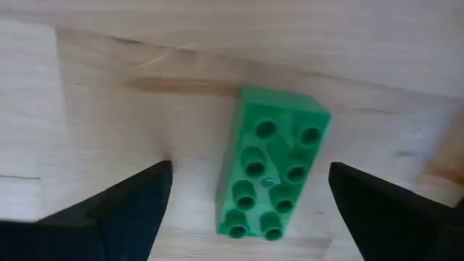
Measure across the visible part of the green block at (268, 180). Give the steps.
Real span ~ 6.3 cm
Edge pixels: (257, 236), (287, 93)
Span in the image = sqrt((287 - 257)**2 + (236 - 93)**2) = 146 px
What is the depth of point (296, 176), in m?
0.089
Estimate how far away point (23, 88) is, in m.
0.090
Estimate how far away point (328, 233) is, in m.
0.136
